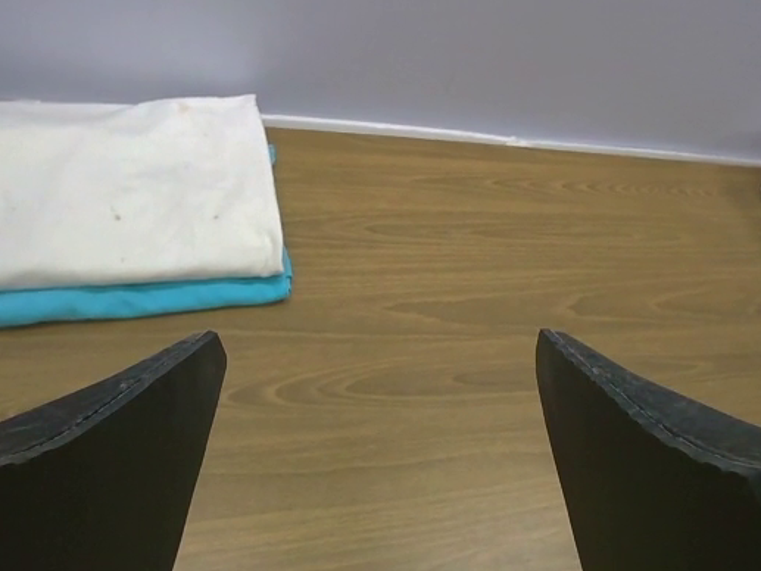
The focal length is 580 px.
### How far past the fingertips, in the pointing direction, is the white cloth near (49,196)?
Roughly 25 cm

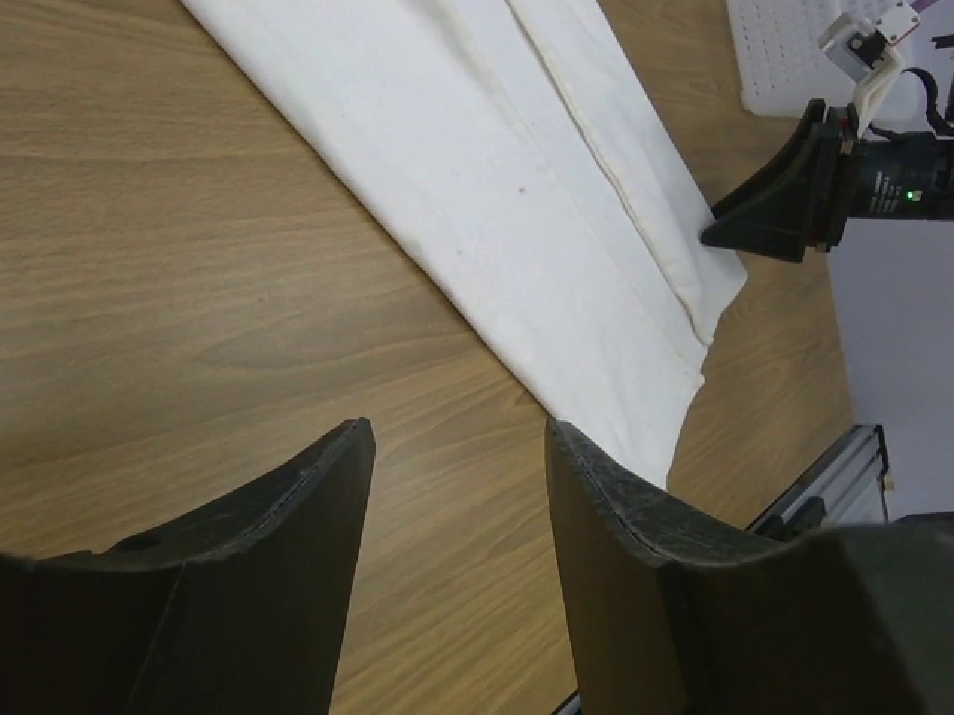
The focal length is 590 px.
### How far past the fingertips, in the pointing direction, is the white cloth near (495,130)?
Roughly 24 cm

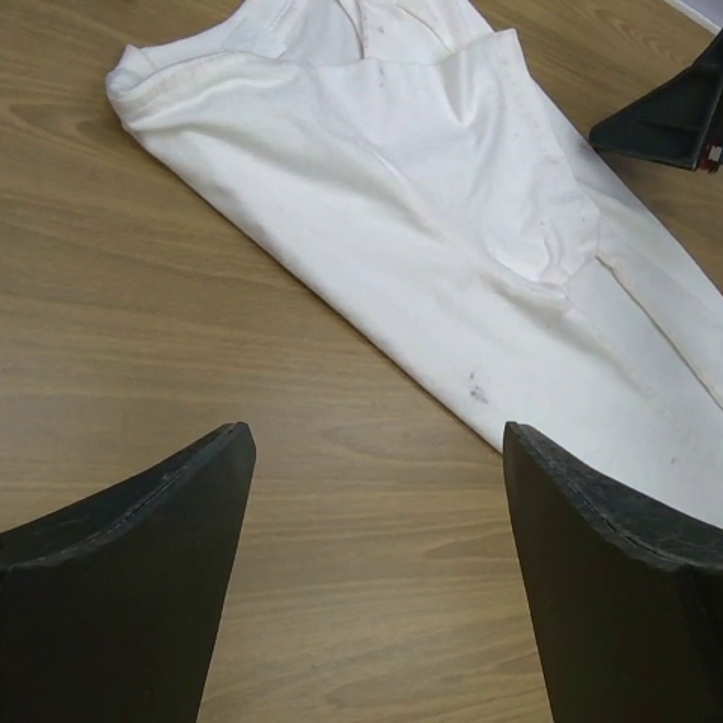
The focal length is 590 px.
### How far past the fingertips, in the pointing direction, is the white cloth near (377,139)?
Roughly 26 cm

